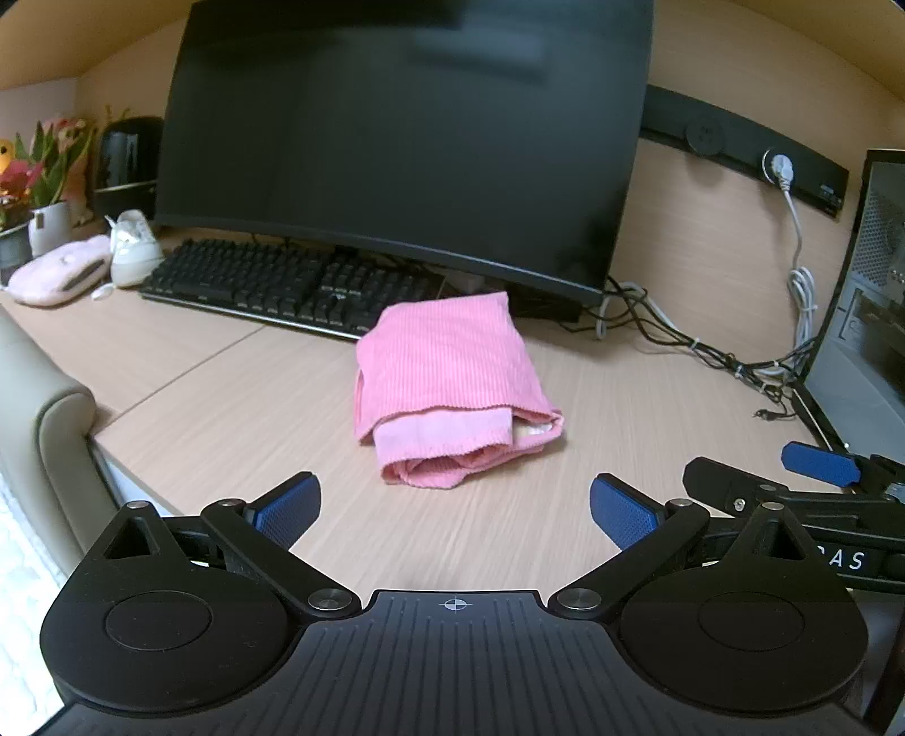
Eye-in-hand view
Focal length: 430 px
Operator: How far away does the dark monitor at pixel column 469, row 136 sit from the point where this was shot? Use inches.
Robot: 15.9 inches.
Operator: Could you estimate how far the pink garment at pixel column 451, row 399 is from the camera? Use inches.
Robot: 12.4 inches.
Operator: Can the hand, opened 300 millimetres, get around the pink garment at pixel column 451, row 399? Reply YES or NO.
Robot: YES.
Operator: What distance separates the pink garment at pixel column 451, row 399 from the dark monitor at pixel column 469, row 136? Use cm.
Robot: 28.9 centimetres.
